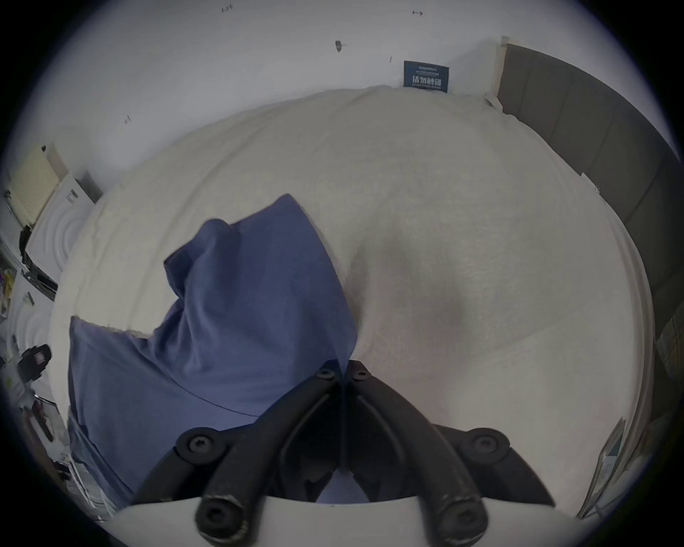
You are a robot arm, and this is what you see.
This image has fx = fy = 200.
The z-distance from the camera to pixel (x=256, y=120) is 38 cm.
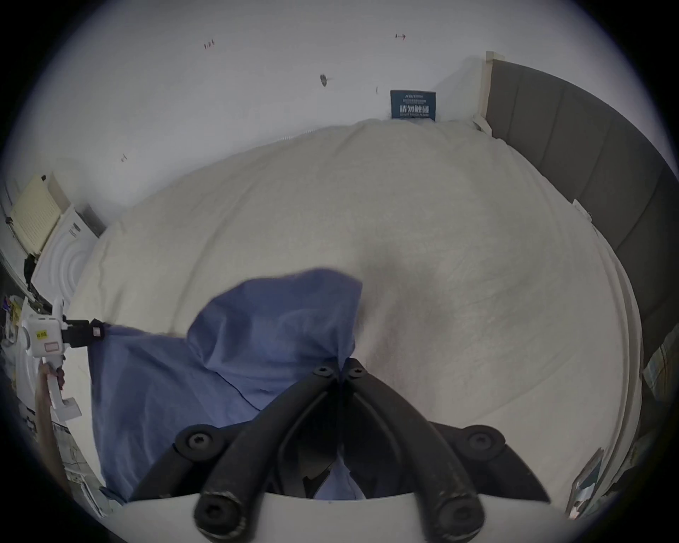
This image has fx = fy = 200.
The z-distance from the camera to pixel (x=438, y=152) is 37 cm.
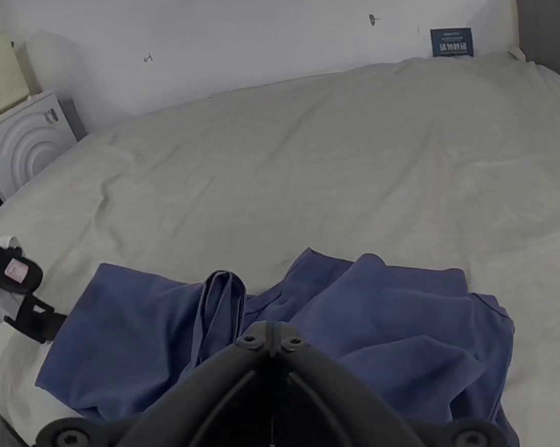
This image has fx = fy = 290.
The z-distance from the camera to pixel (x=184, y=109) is 99 cm.
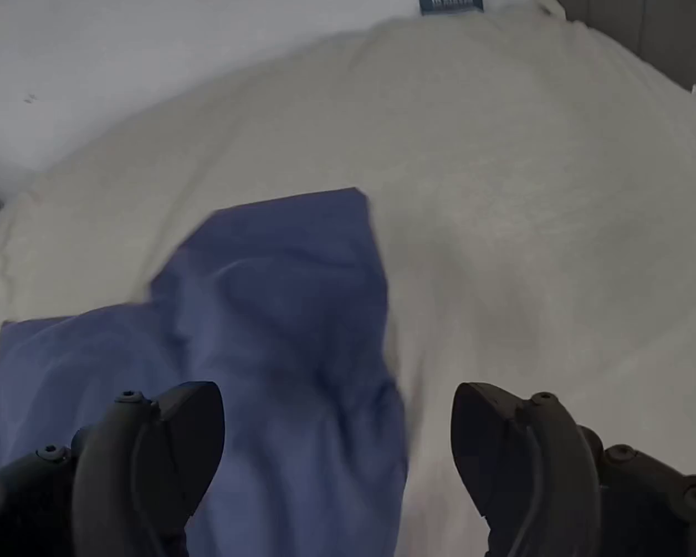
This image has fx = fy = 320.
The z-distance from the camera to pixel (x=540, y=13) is 47 cm.
